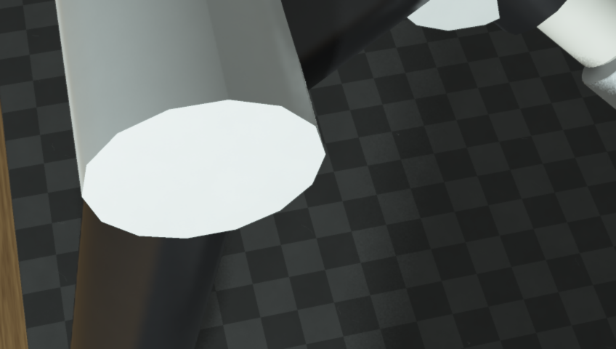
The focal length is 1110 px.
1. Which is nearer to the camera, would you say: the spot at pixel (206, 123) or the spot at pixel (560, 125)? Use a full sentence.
In this photo, of the spot at pixel (206, 123) and the spot at pixel (560, 125), the one closer to the camera is the spot at pixel (206, 123).
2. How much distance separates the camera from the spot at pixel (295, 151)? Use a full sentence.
The distance between the lens and the spot at pixel (295, 151) is 40.3 centimeters.
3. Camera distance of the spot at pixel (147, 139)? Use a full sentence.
Seen from the camera, the spot at pixel (147, 139) lies at a depth of 37.6 centimeters.
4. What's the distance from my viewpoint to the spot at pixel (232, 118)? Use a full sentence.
From where the picture was taken, the spot at pixel (232, 118) is about 37.7 centimeters away.
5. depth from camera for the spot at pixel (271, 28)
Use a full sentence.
Seen from the camera, the spot at pixel (271, 28) lies at a depth of 40.2 centimeters.
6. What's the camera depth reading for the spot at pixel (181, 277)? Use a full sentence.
The spot at pixel (181, 277) is at a depth of 49.8 centimeters.
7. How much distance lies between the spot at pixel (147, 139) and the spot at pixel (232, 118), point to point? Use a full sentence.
Going straight from the spot at pixel (147, 139) to the spot at pixel (232, 118) covers 3.0 centimeters.
